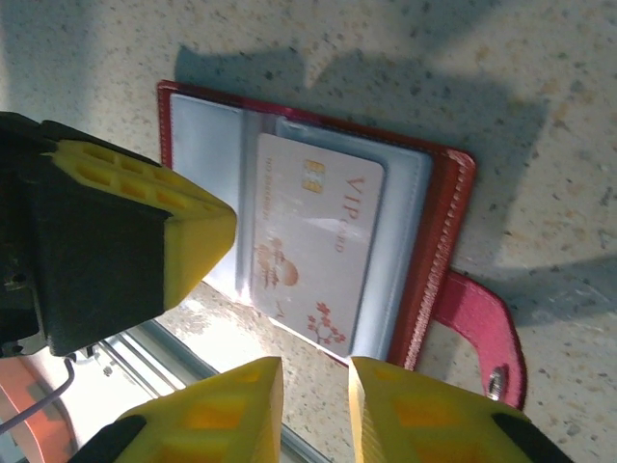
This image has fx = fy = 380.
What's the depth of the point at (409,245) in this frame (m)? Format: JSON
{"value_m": 0.129}
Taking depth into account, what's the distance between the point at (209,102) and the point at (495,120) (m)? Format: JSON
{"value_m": 0.117}
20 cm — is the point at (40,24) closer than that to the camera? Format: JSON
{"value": false}
